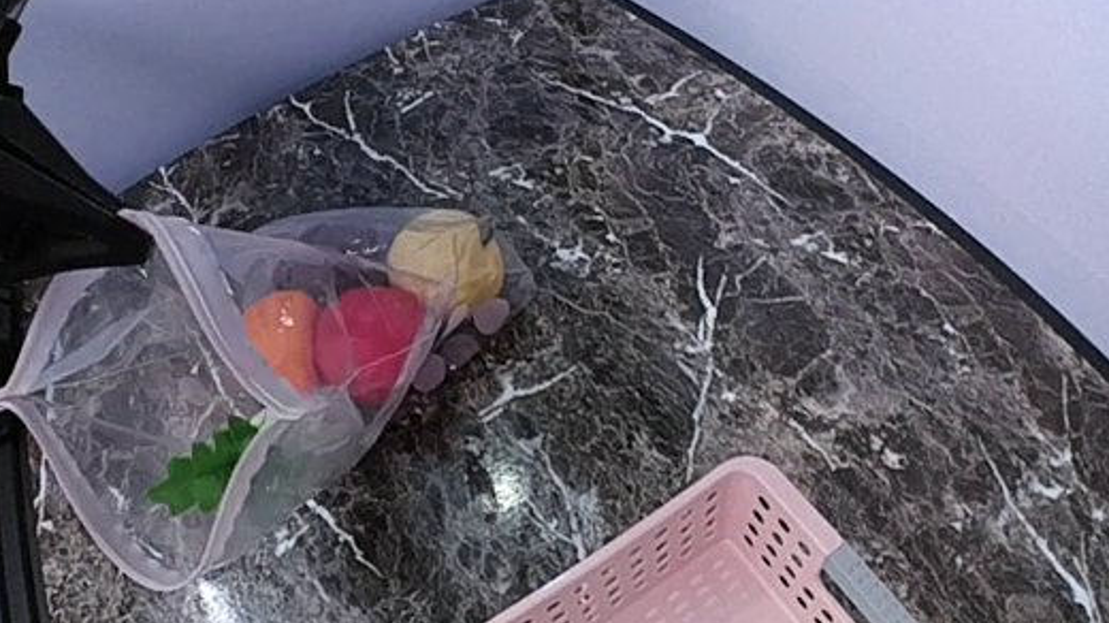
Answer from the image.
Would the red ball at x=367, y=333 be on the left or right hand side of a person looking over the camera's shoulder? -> Left
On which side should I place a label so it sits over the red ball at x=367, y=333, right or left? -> Left
